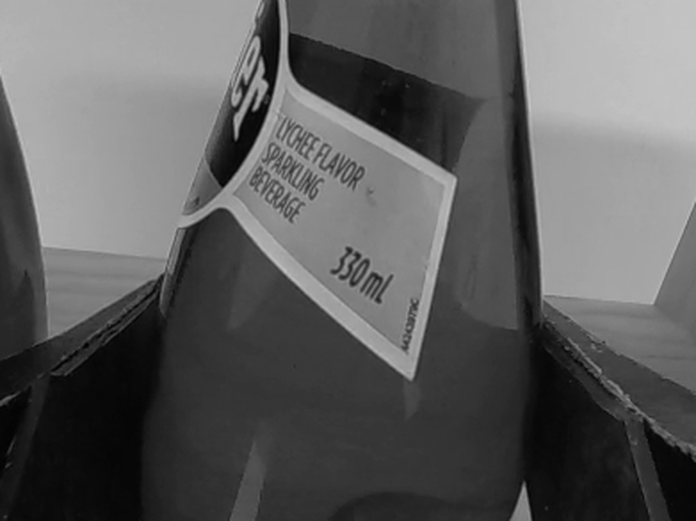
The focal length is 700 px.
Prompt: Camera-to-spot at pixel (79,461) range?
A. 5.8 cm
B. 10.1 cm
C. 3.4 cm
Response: B

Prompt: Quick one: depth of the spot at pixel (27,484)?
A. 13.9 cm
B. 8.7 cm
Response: B

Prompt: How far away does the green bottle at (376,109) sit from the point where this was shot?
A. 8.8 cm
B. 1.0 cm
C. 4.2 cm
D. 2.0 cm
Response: A

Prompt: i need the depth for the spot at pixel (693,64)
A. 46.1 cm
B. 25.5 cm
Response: A

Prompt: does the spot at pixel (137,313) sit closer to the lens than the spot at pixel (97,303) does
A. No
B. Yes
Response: B

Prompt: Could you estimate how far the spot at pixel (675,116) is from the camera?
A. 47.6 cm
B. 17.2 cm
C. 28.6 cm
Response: A

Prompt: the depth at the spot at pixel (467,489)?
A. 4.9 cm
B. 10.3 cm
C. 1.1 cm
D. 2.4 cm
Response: B

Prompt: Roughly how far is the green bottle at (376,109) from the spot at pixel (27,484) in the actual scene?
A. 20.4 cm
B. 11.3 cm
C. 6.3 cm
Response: C

